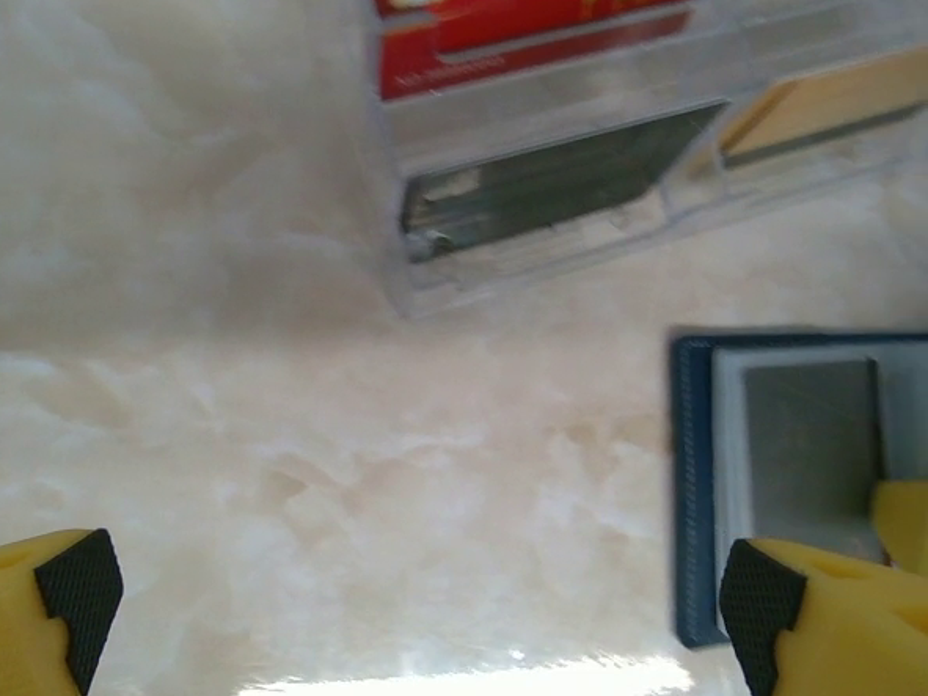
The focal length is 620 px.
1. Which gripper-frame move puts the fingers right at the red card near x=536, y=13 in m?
right by 0.026, up by 0.077, forward by 0.090
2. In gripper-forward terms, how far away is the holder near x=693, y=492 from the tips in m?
0.090
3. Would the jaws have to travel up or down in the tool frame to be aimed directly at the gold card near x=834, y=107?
up
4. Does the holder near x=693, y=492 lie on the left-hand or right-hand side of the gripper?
right
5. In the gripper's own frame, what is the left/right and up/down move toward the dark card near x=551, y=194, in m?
right by 0.035, up by 0.034
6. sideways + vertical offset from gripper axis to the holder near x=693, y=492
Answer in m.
right by 0.089, down by 0.061
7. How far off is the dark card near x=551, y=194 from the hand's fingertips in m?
0.110
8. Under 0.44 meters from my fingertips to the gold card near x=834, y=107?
yes
